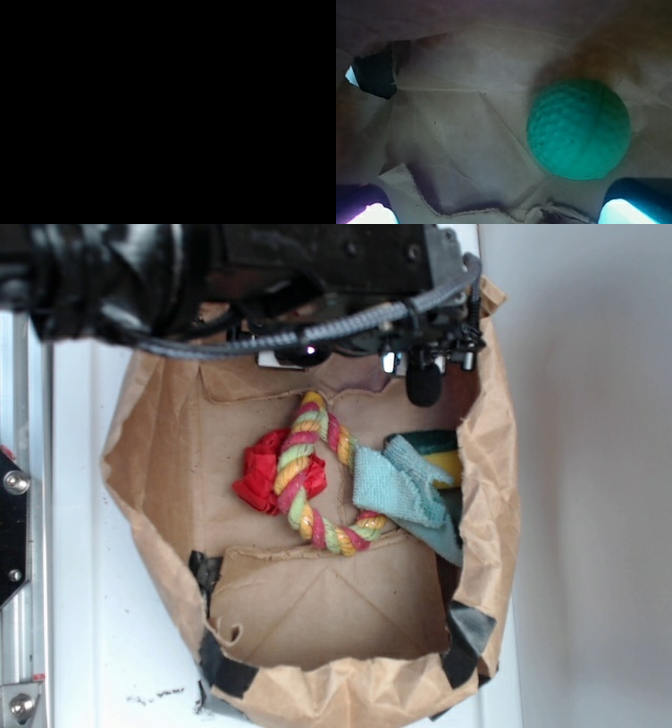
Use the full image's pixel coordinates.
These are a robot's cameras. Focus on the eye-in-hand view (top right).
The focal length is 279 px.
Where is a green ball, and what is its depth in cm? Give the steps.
Location: (579, 128)
Edges: (527, 129), (630, 129)
Size in the image = 630 - 527 = 103 px
Actual size ≈ 3.9 cm
Depth = focal length · actual size / size in the image = 279 · 3.9 / 103 = 10.6 cm
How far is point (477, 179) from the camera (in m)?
0.129
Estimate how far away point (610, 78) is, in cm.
12.6
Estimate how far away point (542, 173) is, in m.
0.128
